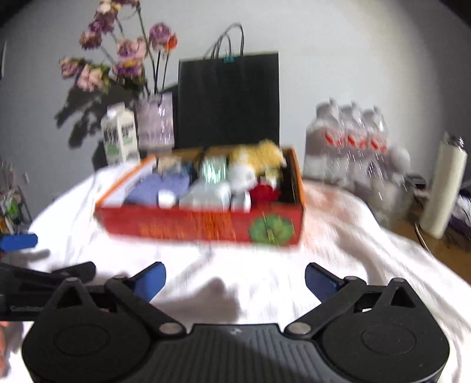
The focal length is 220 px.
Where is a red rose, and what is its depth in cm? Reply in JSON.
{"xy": [263, 193], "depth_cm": 31.6}
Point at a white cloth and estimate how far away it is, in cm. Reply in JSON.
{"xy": [338, 265], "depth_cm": 24.8}
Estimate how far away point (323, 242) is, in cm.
28.2
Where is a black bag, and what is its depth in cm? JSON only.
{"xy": [228, 100], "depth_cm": 45.4}
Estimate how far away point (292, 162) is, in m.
0.369
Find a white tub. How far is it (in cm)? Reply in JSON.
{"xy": [205, 194], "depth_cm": 30.1}
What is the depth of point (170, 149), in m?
0.551
